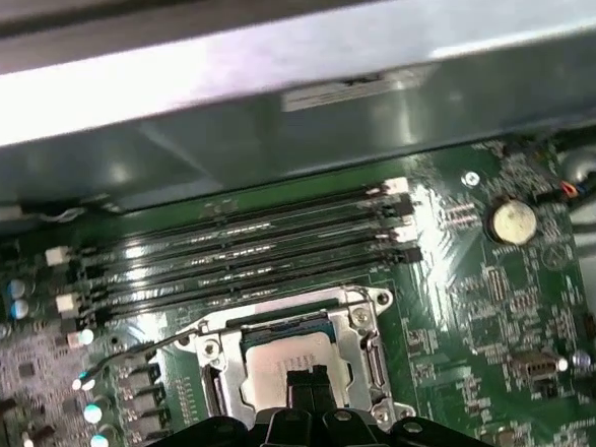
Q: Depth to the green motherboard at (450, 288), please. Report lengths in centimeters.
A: approx. 19.1 centimeters
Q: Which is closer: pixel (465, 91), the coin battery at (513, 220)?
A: pixel (465, 91)
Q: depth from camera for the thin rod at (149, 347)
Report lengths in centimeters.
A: approx. 18.2 centimeters
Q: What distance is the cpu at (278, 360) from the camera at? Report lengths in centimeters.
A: approx. 17.8 centimeters
